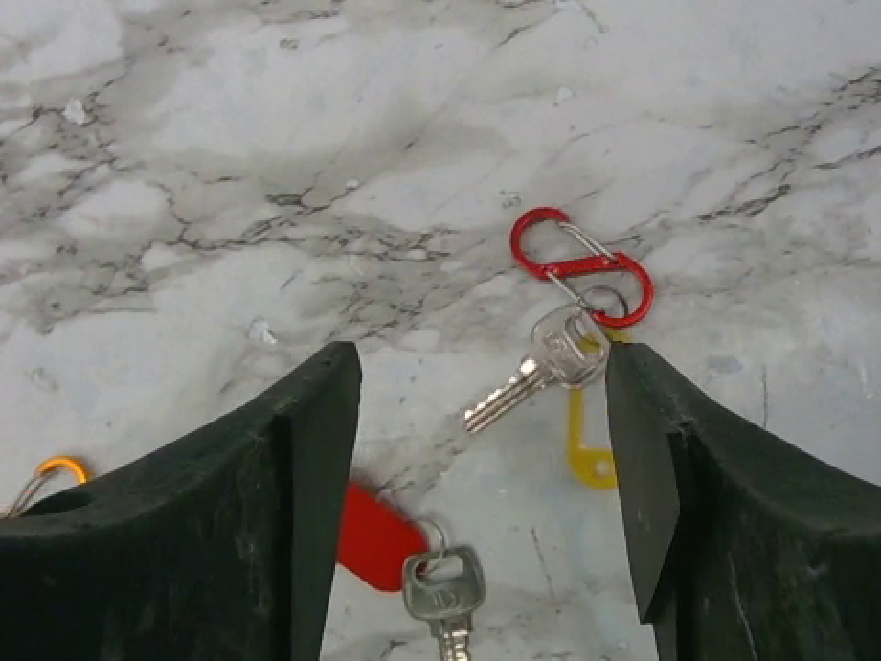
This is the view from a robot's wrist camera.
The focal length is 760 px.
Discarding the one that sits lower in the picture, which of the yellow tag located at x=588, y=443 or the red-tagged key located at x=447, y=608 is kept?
the yellow tag
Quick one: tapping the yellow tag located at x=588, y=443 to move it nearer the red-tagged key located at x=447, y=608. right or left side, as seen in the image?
right
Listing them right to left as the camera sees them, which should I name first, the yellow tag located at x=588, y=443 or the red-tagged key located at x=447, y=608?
the yellow tag
